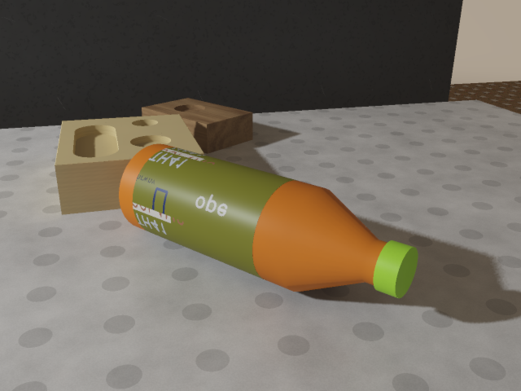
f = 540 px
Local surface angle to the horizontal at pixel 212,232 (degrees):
87
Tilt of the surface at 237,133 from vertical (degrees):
0
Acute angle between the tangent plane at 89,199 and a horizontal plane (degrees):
90
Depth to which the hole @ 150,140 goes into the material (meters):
0.006
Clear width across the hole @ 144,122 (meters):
0.026
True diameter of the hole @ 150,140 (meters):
0.037
